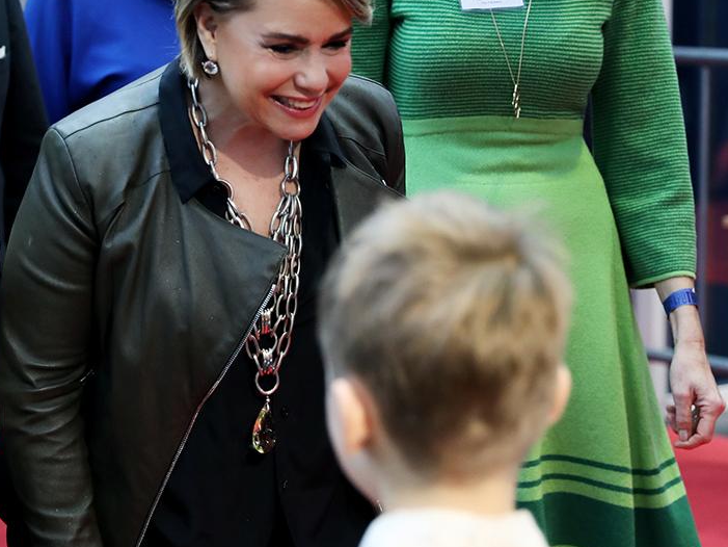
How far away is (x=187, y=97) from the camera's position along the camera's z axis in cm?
229

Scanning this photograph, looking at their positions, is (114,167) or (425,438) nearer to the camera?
(425,438)

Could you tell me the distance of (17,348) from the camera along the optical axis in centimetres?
222

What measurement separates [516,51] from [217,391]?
76 centimetres

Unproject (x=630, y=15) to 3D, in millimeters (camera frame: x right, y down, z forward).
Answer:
(388, -377, 2842)

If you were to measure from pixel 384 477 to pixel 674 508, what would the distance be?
4.60 feet

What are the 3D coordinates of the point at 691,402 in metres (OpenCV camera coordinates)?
(0.46, 0.18, 2.79)

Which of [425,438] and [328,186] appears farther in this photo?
[328,186]

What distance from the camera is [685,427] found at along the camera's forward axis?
2835mm

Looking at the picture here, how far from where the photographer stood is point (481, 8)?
8.97ft

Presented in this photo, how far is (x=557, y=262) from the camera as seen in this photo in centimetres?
147

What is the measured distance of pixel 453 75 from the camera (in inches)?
108

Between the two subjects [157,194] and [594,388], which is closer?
[157,194]

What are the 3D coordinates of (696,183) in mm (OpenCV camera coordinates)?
(1170, -319, 6920)

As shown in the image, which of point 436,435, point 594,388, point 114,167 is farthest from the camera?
point 594,388

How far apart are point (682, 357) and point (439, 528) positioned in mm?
1433

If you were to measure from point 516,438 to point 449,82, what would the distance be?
1354 millimetres

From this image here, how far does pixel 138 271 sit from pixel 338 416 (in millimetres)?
812

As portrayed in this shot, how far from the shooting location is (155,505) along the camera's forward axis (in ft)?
7.33

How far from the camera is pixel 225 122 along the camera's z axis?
2.29m

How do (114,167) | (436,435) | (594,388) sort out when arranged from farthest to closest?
(594,388)
(114,167)
(436,435)

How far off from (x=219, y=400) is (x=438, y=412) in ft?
2.81

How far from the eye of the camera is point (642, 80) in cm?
286
